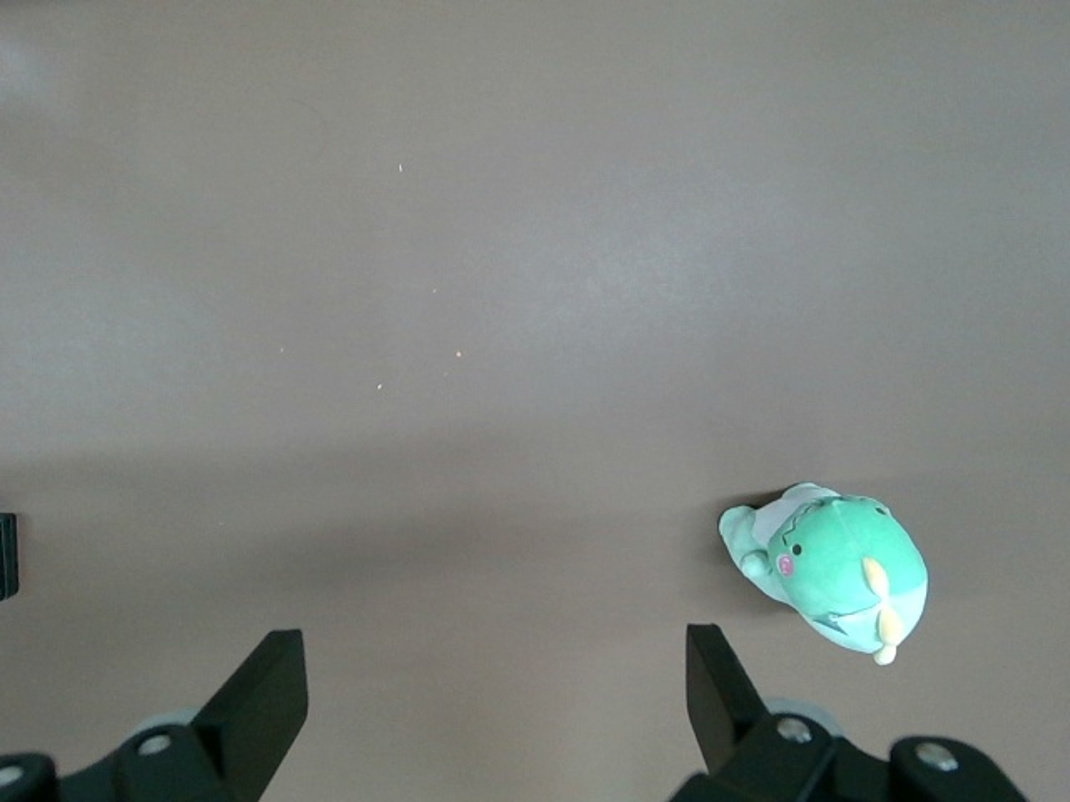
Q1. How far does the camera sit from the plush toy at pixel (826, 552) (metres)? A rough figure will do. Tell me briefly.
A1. In this image, the depth of the plush toy at pixel (826, 552) is roughly 0.45m.

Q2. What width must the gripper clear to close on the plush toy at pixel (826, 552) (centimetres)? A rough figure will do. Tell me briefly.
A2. In reality, the plush toy at pixel (826, 552) is 10cm wide.

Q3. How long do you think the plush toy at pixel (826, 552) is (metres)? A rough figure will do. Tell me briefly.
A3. The object referred to as the plush toy at pixel (826, 552) is roughly 0.14m long.

